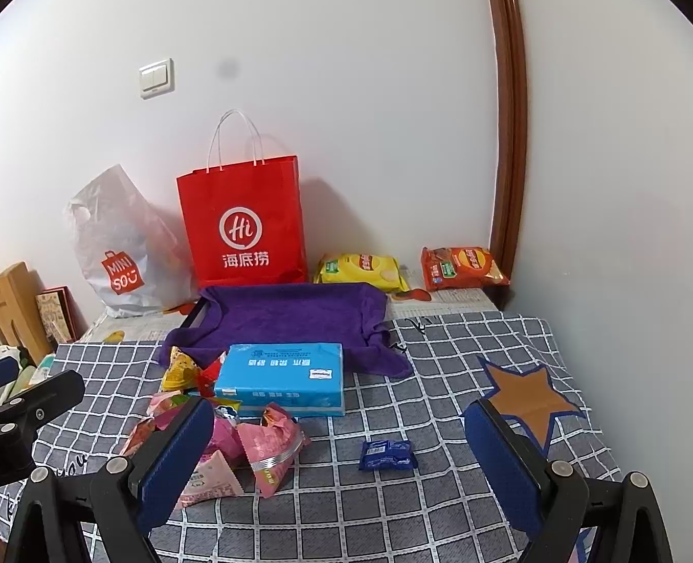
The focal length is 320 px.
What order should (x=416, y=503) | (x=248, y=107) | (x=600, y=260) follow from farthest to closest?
(x=248, y=107)
(x=600, y=260)
(x=416, y=503)

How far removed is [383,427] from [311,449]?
89mm

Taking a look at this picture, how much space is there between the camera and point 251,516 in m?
0.23

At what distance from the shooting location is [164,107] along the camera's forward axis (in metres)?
0.55

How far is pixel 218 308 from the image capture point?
0.56 meters

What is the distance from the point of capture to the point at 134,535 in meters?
0.04

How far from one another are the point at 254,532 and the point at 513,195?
782 mm

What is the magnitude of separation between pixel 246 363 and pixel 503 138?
27.60 inches

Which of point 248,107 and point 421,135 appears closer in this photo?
point 248,107

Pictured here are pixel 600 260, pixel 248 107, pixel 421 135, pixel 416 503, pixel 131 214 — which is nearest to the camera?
pixel 416 503

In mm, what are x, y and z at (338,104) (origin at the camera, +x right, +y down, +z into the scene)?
(-14, -376, 591)

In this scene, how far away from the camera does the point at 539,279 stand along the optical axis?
0.60 metres

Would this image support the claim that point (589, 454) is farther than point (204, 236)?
No

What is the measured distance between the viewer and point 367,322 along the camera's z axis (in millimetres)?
498

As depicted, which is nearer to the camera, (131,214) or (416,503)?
(416,503)

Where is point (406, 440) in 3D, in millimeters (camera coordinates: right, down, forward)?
(69, 179, 320)

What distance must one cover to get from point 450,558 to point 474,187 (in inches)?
28.23

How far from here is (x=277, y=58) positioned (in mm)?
534

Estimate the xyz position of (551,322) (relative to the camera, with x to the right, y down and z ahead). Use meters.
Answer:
(0.426, 0.075, 0.551)

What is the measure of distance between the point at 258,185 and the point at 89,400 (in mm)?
468

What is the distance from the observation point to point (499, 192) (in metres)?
0.68

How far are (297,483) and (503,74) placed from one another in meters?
0.84

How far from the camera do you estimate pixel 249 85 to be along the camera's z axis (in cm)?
55.3
